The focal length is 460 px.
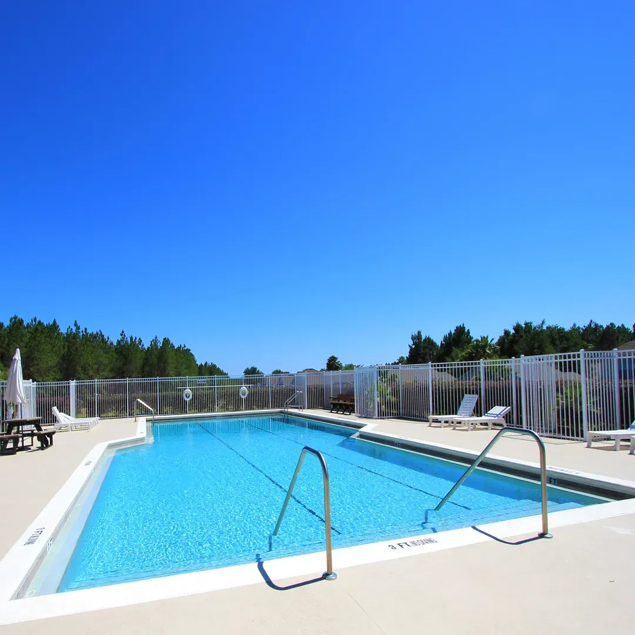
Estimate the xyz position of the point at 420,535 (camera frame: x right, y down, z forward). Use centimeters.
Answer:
(104, 221, 464)

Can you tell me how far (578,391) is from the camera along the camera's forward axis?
10266 millimetres

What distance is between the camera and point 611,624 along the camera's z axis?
259 centimetres

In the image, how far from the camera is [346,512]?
6172mm

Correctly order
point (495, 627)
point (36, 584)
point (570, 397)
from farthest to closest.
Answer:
point (570, 397) → point (36, 584) → point (495, 627)

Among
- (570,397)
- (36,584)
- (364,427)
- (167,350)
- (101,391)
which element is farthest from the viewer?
(167,350)

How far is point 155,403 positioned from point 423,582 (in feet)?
64.2

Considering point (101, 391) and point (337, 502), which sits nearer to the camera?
point (337, 502)

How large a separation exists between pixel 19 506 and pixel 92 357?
1998 cm

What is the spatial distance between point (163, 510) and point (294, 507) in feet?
6.21

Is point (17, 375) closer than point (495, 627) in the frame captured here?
No

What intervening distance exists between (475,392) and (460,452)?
5.56 metres

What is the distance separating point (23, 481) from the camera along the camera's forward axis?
272 inches

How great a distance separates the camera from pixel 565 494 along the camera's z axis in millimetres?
6242

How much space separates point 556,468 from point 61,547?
6.54 metres

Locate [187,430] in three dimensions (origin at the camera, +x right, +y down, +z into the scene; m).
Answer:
(-4.73, 4.11, 16.62)

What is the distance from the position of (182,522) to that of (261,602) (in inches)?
136

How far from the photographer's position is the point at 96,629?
2.63 m

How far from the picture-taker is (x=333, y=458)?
10.2 metres

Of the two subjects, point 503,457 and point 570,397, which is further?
point 570,397

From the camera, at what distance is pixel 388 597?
2.98 m

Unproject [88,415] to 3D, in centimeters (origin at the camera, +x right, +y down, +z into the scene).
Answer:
(-960, 410, 1919)

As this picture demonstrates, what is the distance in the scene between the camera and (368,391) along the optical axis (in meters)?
16.7
